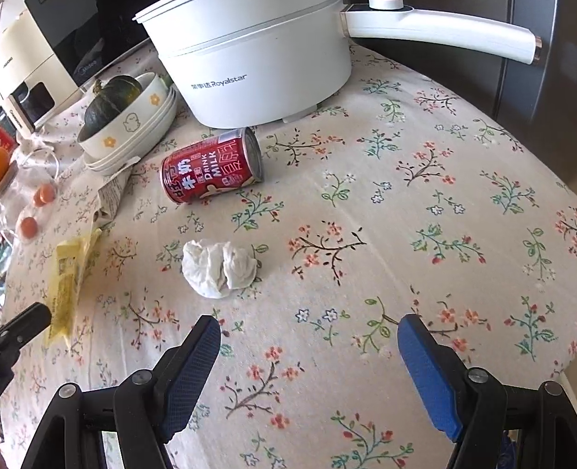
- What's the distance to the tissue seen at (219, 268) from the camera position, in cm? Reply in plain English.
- Along the camera's viewing axis, the tissue seen at (219, 268) is 18.8cm out.
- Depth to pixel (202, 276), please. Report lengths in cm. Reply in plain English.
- Pixel (202, 276) lies at roughly 19.1cm from the camera.
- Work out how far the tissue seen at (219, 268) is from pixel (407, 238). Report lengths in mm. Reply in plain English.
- Measured point to point, the tissue seen at (219, 268) and pixel (407, 238) are 130mm apart.
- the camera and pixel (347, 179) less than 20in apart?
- yes
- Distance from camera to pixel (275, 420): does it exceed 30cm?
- no
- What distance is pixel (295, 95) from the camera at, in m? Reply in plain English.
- Pixel (295, 95) sits 0.266m from the camera.
